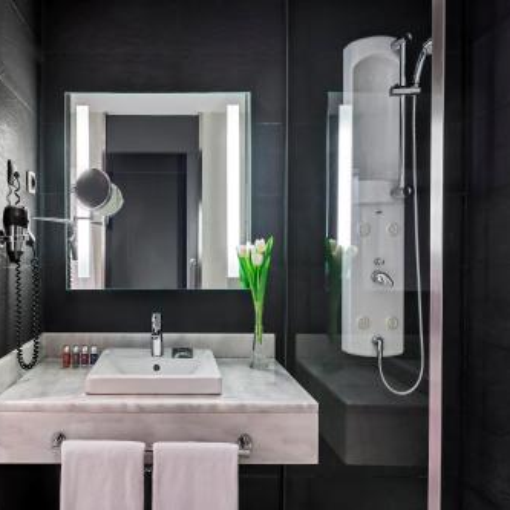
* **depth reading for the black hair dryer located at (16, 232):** 242 centimetres
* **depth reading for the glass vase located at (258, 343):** 269 centimetres
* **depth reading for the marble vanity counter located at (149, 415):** 222 centimetres
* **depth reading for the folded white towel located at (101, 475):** 216 centimetres
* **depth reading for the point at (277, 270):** 287 centimetres
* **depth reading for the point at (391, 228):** 199 centimetres
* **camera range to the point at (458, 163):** 188 centimetres
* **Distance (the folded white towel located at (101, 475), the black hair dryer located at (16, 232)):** 93 centimetres
